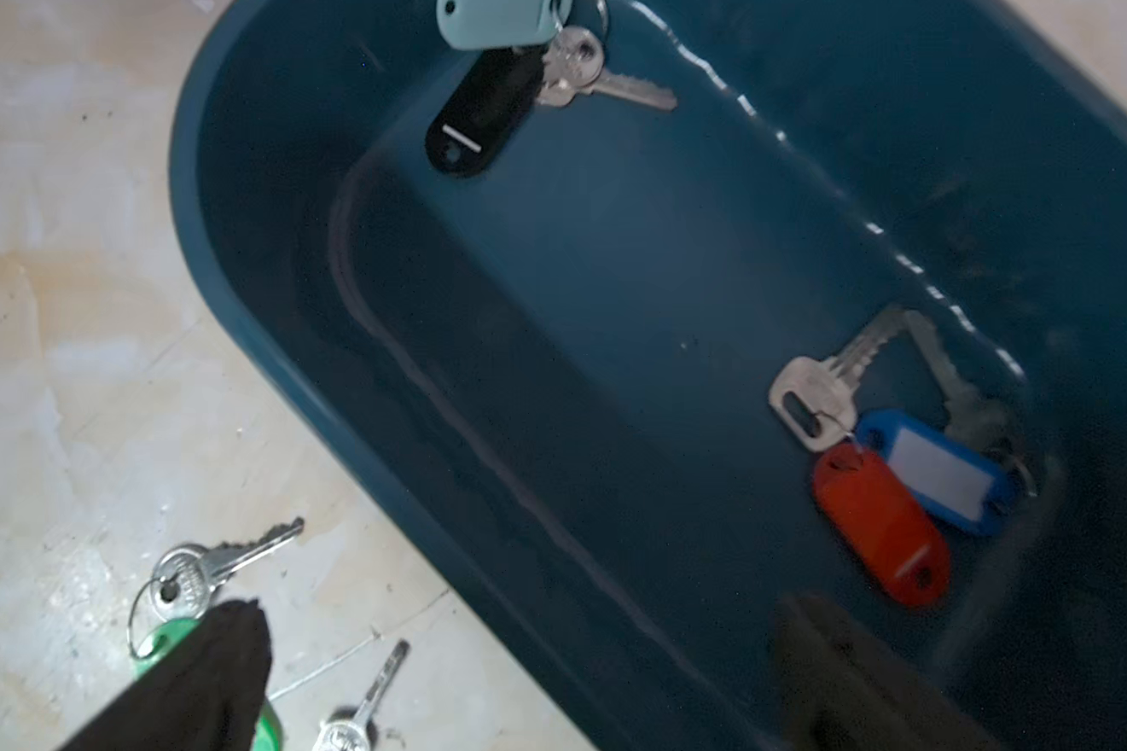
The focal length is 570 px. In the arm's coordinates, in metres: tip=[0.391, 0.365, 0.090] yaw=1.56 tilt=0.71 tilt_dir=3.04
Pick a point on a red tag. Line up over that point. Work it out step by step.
Red tag: pixel (882, 521)
Where the gripper would land: (516, 636)
Error right in the image ~ 0.111 m
Error up in the image ~ 0.013 m
Image right, in the arm's axes = (cos(yaw), sin(yaw)) = (cos(1.56), sin(1.56)) = (0.011, 1.000)
Image up, in the arm's axes = (-sin(yaw), cos(yaw)) = (-1.000, 0.011)
Move = error right * image right + error up * image up = 0.111 * (0.011, 1.000) + 0.013 * (-1.000, 0.011) = (-0.012, 0.111) m
Goal = tip + move = (0.391, 0.365) + (-0.012, 0.111) = (0.379, 0.476) m
Distance to move = sqrt((-0.012)**2 + 0.111**2) = 0.112 m
Already lined up (within 0.02 m)? 0.112 >= 0.02, so no
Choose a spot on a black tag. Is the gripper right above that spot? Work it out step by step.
Black tag: pixel (482, 115)
Where the gripper would land: (516, 636)
Error right in the image ~ -0.007 m
Error up in the image ~ 0.126 m
Image right, in the arm's axes = (cos(yaw), sin(yaw)) = (cos(1.56), sin(1.56)) = (0.011, 1.000)
Image up, in the arm's axes = (-sin(yaw), cos(yaw)) = (-1.000, 0.011)
Move = error right * image right + error up * image up = -0.007 * (0.011, 1.000) + 0.126 * (-1.000, 0.011) = (-0.126, -0.006) m
Goal = tip + move = (0.391, 0.365) + (-0.126, -0.006) = (0.265, 0.359) m
Distance to move = sqrt((-0.126)**2 + (-0.006)**2) = 0.126 m
Lined up (within 0.02 m)? 0.126 >= 0.02, so no
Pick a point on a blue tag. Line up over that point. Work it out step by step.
Blue tag: pixel (940, 468)
Where the gripper would land: (516, 636)
Error right in the image ~ 0.133 m
Error up in the image ~ 0.027 m
Image right, in the arm's axes = (cos(yaw), sin(yaw)) = (cos(1.56), sin(1.56)) = (0.011, 1.000)
Image up, in the arm's axes = (-sin(yaw), cos(yaw)) = (-1.000, 0.011)
Move = error right * image right + error up * image up = 0.133 * (0.011, 1.000) + 0.027 * (-1.000, 0.011) = (-0.026, 0.133) m
Goal = tip + move = (0.391, 0.365) + (-0.026, 0.133) = (0.365, 0.498) m
Distance to move = sqrt((-0.026)**2 + 0.133**2) = 0.136 m
Already lined up (within 0.02 m)? 0.136 >= 0.02, so no
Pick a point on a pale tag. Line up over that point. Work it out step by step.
Pale tag: pixel (505, 2)
Where the gripper would land: (516, 636)
Error right in the image ~ -0.002 m
Error up in the image ~ 0.149 m
Image right, in the arm's axes = (cos(yaw), sin(yaw)) = (cos(1.56), sin(1.56)) = (0.011, 1.000)
Image up, in the arm's axes = (-sin(yaw), cos(yaw)) = (-1.000, 0.011)
Move = error right * image right + error up * image up = -0.002 * (0.011, 1.000) + 0.149 * (-1.000, 0.011) = (-0.149, 0.000) m
Goal = tip + move = (0.391, 0.365) + (-0.149, 0.000) = (0.242, 0.365) m
Distance to move = sqrt((-0.149)**2 + 0.000**2) = 0.149 m
Already lined up (within 0.02 m)? 0.149 >= 0.02, so no
